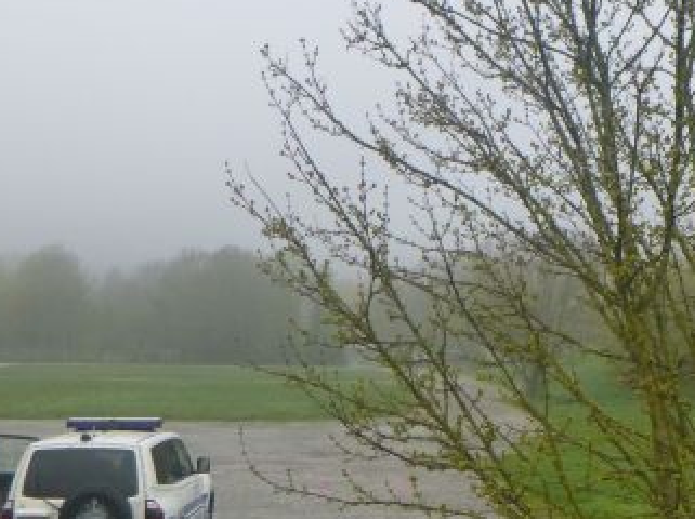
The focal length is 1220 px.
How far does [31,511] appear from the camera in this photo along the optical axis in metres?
11.2

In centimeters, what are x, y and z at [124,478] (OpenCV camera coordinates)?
(-206, 205, 1143)

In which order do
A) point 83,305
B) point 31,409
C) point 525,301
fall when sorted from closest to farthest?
1. point 525,301
2. point 31,409
3. point 83,305

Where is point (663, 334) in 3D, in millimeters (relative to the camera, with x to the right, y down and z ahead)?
(1170, 277, 4441)

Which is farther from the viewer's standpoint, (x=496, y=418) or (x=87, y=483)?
(x=87, y=483)

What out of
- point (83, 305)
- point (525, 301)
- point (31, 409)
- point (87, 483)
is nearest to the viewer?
point (525, 301)

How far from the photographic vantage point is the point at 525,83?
460cm

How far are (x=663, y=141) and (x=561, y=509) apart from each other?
56.1 inches

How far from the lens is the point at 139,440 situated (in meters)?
12.0

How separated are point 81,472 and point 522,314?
781 cm

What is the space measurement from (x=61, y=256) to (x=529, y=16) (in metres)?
64.5

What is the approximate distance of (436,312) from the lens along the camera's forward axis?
15.2ft

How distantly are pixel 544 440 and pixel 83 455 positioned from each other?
25.3ft

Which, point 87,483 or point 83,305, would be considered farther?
point 83,305

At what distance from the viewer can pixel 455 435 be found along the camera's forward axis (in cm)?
442

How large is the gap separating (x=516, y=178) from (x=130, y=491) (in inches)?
302

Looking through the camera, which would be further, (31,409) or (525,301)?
(31,409)

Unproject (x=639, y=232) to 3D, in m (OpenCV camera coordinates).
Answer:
(1.06, -0.10, 4.36)

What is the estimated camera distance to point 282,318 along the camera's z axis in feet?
16.9

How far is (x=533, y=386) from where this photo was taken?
4.80 m

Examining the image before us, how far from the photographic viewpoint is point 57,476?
449 inches

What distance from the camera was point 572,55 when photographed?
178 inches

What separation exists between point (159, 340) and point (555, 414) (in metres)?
39.7
